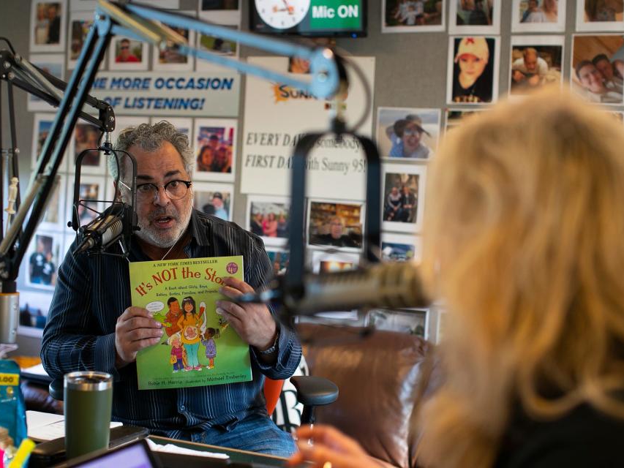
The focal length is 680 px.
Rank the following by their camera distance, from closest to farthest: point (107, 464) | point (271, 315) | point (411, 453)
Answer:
point (107, 464)
point (271, 315)
point (411, 453)

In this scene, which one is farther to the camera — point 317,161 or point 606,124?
point 317,161

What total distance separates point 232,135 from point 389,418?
1.63 metres

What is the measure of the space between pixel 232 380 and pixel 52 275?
229cm

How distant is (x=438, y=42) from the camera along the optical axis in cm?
324

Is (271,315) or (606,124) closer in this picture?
(606,124)

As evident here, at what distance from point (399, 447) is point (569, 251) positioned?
2.42 m

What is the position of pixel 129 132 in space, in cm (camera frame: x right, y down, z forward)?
(-58, -32, 218)

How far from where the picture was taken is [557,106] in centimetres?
81

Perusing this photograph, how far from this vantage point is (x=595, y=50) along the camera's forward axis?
10.1 feet

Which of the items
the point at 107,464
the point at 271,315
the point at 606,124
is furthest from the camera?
the point at 271,315

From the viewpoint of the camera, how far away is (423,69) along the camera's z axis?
3280 mm

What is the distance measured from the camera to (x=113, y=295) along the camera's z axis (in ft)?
6.93

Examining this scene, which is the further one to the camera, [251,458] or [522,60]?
[522,60]

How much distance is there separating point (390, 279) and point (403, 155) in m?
2.58

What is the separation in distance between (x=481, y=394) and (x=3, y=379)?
3.02 ft

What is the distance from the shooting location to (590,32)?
3.07 m

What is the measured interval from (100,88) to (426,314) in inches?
84.4

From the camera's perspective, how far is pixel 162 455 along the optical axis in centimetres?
150

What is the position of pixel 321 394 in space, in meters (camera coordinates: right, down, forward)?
(0.03, 0.52, 2.20)

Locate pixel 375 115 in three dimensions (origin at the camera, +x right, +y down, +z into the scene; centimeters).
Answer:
(31, -58, 333)

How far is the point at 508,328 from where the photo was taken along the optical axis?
75 cm

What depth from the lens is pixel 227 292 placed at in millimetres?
1832
